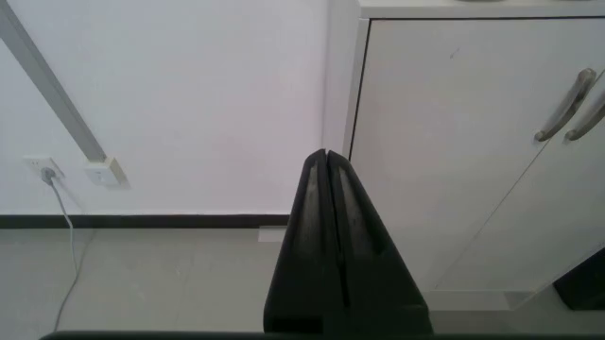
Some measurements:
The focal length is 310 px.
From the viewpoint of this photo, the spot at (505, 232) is 47.5 cm away.
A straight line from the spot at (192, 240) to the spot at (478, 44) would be 80.1 cm long.
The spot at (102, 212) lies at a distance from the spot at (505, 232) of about 92.2 cm.
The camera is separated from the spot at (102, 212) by 82.5 cm.
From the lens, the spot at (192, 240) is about 85.1 cm away.
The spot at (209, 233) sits 86.5 cm from the camera.
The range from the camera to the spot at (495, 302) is 74.5 cm.
